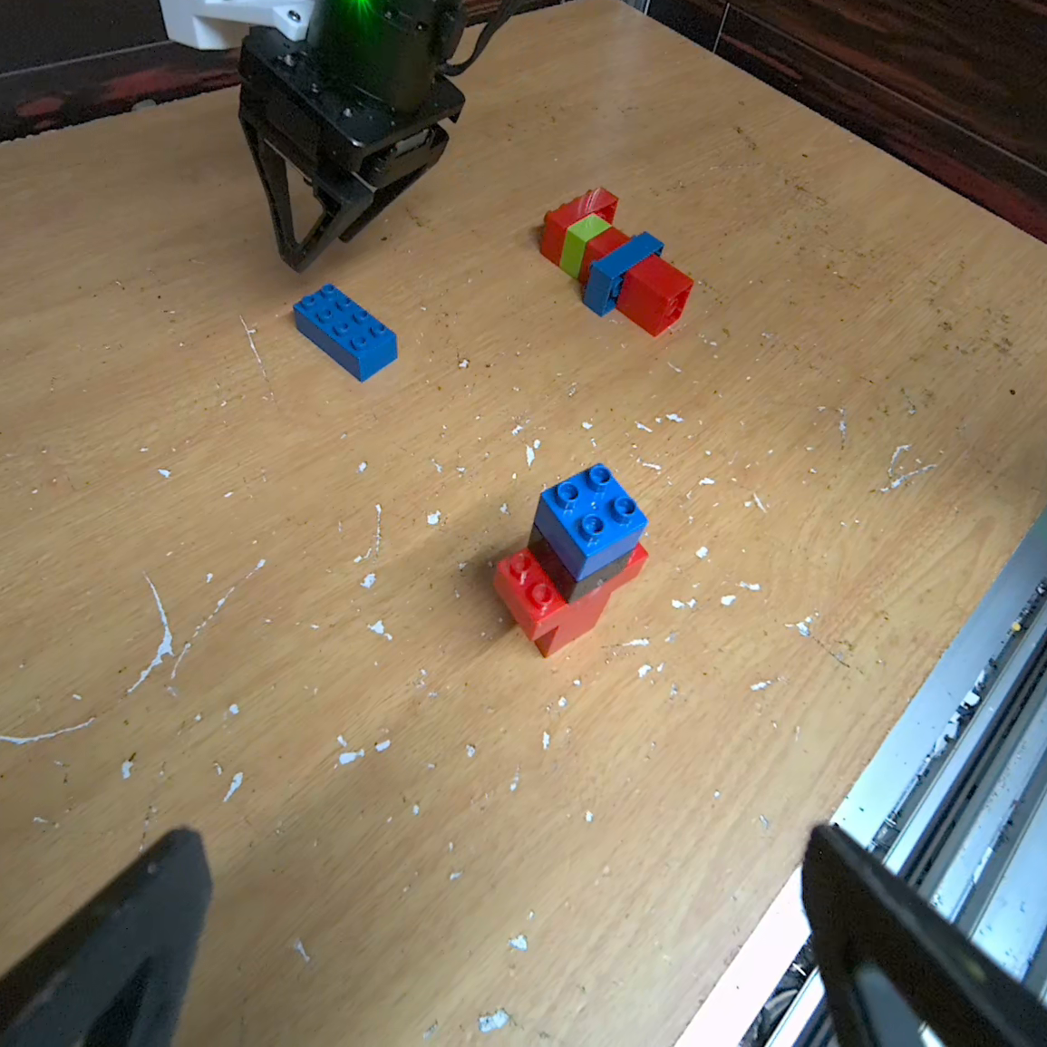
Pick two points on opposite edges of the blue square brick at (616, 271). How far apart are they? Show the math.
Physical size: about 6.9 cm
Edges: (587, 306), (648, 233)
Size in the image = sqrt((648 - 587)^2 + (306 - 233)^2) = 95 px
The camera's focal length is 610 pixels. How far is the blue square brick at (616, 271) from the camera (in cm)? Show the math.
Depth = focal length * physical size / size in the image = 610 * 6.9 / 95 = 44.3 cm
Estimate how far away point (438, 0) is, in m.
0.25
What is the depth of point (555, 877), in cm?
25.6
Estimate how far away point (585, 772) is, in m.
0.28
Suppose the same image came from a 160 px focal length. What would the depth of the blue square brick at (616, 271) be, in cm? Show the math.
Depth = focal length * physical size / size in the image = 160 * 6.9 / 95 = 11.6 cm
